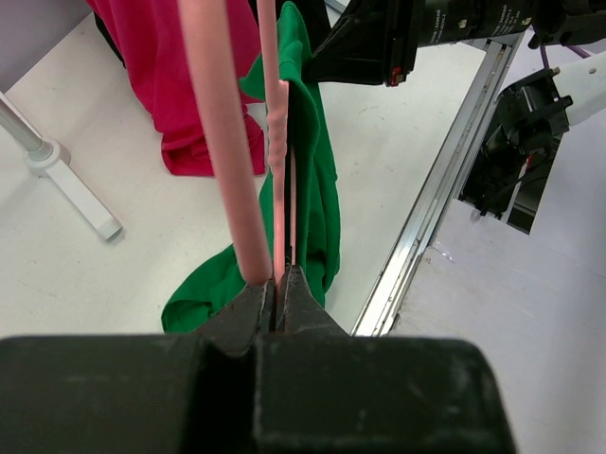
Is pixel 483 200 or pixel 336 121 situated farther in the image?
pixel 336 121

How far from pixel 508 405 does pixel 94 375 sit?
0.559 m

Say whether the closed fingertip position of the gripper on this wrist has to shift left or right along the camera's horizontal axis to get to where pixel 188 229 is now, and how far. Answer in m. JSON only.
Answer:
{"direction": "left", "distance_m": 0.153}

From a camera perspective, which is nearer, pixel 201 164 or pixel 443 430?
pixel 443 430

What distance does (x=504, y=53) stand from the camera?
0.687 meters

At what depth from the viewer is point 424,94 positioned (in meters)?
0.640

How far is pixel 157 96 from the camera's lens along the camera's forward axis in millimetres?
559

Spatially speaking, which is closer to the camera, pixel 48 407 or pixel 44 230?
pixel 48 407

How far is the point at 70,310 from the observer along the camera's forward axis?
1.655 feet

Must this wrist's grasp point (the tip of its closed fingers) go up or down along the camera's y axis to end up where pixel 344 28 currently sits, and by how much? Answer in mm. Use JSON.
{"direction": "up", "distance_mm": 194}

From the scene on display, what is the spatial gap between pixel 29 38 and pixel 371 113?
61.3 centimetres

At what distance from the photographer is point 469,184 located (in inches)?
22.55

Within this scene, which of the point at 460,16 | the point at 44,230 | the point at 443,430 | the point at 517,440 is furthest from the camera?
the point at 44,230

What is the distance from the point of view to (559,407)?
18.34 inches

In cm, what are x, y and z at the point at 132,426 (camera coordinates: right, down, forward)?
(-1.3, 1.6, 3.0)

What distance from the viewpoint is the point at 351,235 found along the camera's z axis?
54.6cm

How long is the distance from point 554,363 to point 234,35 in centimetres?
56.4

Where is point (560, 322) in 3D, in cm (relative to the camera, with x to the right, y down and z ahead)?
(36.3, 12.6, 50.4)

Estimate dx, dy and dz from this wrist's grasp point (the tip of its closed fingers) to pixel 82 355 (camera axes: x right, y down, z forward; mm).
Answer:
(-14, -5, -115)

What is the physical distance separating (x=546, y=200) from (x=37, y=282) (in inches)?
30.13

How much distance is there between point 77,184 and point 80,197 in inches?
0.89

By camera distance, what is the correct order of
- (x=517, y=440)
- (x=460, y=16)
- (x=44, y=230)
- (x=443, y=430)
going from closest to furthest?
1. (x=443, y=430)
2. (x=460, y=16)
3. (x=517, y=440)
4. (x=44, y=230)

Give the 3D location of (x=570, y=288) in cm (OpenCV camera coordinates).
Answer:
(39.0, 8.3, 52.2)

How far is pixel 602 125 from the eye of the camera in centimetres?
62.0

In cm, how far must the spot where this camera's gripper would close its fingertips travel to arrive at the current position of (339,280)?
38.2

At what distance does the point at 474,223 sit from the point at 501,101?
0.570ft

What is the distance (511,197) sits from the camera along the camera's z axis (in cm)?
57.0
